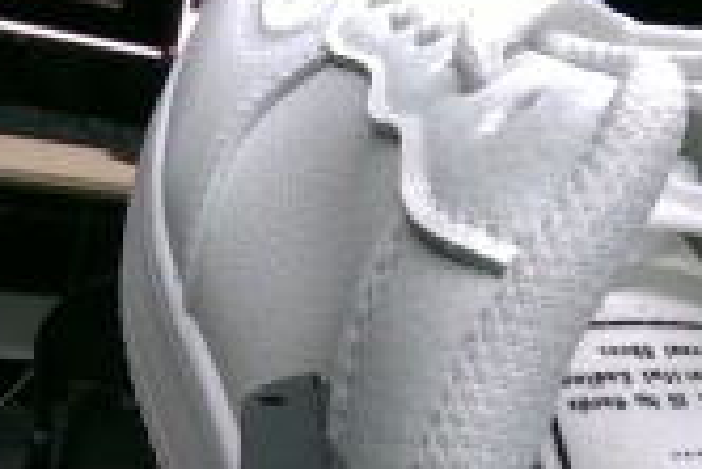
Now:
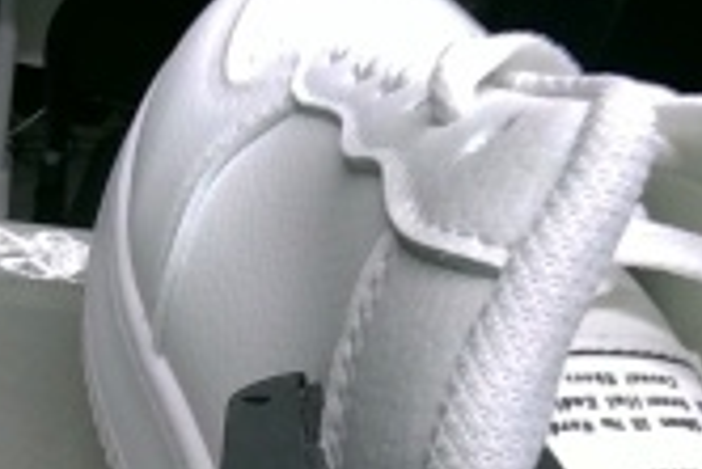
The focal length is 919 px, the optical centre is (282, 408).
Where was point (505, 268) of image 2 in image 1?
moved
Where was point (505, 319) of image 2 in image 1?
moved
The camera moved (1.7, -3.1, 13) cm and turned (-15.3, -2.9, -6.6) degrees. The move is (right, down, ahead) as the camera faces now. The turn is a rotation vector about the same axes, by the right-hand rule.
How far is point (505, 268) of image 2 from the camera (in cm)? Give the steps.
Match in image 1: it moved, so can't triangulate
Depth ≈ 8.1 cm
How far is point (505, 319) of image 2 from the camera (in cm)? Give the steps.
Match in image 1: it moved, so can't triangulate
Depth ≈ 7.9 cm
